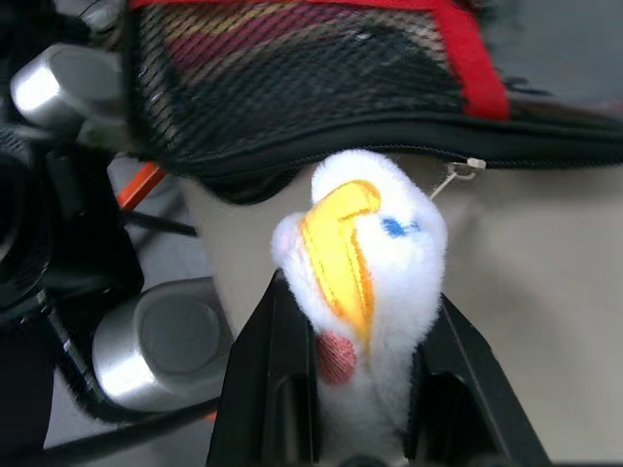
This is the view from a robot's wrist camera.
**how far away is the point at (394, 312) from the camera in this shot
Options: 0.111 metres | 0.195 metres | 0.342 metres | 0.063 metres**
0.063 metres

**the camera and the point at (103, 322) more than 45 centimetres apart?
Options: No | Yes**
No

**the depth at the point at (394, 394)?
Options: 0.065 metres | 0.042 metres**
0.065 metres

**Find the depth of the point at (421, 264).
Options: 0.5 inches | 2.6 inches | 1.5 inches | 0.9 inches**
2.6 inches

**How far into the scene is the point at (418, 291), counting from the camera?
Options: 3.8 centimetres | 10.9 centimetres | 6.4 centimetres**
6.4 centimetres

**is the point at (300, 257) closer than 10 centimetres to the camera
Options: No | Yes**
Yes

